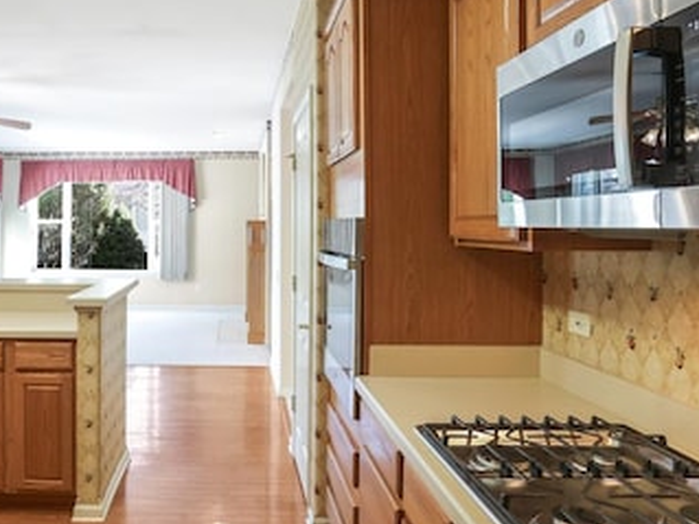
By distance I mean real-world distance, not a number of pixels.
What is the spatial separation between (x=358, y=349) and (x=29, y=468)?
1.83 metres

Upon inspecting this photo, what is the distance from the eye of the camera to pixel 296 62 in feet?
12.0

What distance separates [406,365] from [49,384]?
1.74 metres

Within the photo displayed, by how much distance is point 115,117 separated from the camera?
6.22 metres

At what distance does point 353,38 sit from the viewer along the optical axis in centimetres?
219

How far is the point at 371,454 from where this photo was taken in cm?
194

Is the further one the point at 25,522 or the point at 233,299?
the point at 233,299

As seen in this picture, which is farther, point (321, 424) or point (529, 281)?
point (321, 424)

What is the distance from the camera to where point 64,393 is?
2.80 metres

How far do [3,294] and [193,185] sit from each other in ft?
19.6

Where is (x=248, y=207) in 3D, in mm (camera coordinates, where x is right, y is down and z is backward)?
(-1563, -827, -9288)

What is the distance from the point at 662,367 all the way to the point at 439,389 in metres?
0.59

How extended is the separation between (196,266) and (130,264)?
1.06 meters

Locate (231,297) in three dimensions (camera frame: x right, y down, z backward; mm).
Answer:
(-1853, 534, -9411)

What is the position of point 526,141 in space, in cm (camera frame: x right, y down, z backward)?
(38, -28, -154)

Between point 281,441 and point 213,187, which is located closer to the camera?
point 281,441

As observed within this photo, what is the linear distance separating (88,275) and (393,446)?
8460 mm

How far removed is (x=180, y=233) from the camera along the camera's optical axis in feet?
29.9

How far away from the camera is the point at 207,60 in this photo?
4270mm

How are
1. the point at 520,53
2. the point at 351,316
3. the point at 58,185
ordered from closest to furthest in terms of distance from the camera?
the point at 520,53
the point at 351,316
the point at 58,185

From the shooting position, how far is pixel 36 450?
2792mm

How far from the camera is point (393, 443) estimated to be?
170 centimetres

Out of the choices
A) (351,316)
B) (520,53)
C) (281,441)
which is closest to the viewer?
(520,53)
